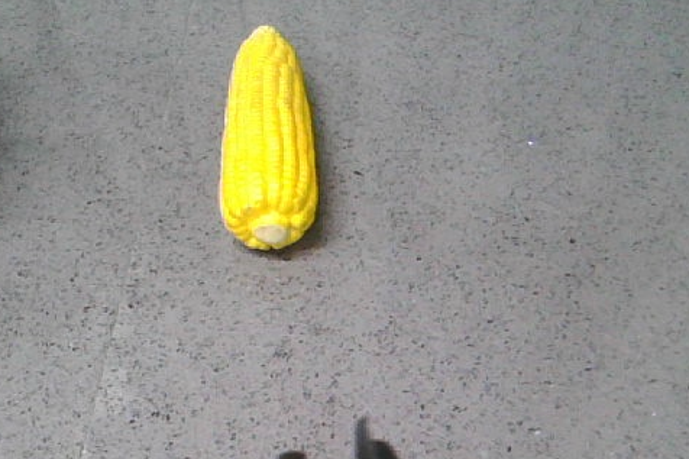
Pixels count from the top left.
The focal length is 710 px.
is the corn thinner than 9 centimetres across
yes
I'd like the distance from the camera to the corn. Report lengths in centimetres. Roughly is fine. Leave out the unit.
38
